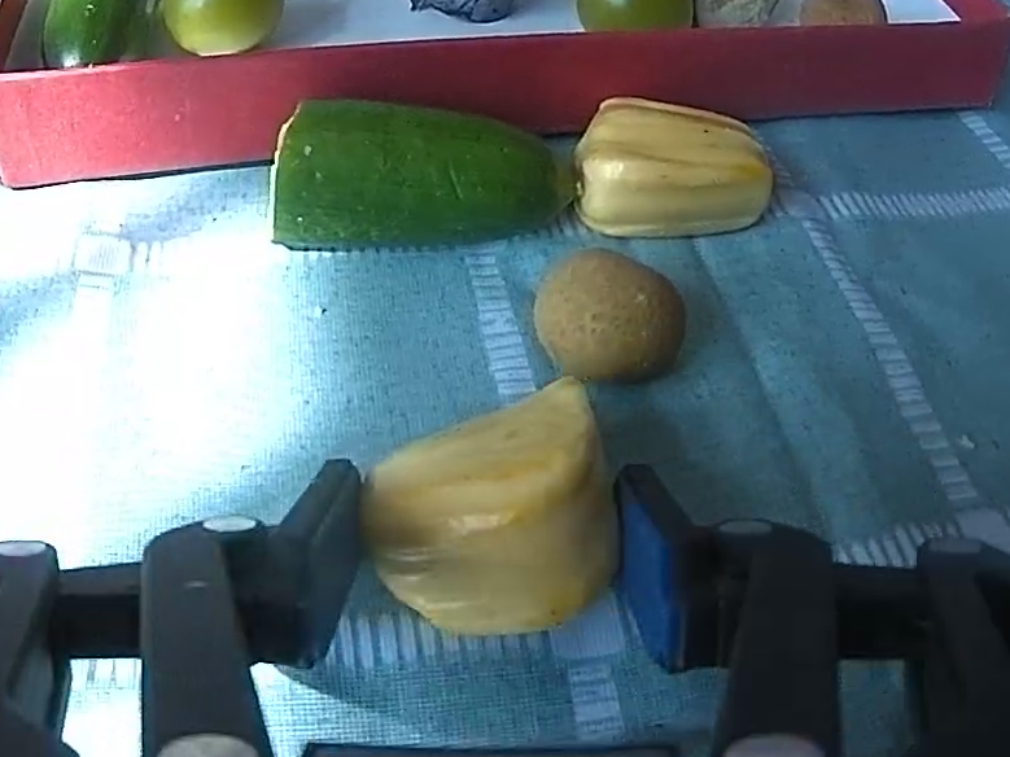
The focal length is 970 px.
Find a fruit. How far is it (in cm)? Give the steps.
Position in the image: (361, 171)
Opposite edges: (272, 174), (568, 174)
Span in pixels = 568 - 272 = 296 px
Real span ~ 6.7 cm
Depth = focal length * real span / span in pixels = 970 * 6.7 / 296 = 22.0 cm
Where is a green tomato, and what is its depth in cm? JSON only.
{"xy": [223, 1], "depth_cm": 26.0}
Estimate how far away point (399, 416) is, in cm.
19.1
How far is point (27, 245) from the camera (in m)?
0.217
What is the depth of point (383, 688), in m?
0.143
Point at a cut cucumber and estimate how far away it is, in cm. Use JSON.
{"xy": [101, 13], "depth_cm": 24.7}
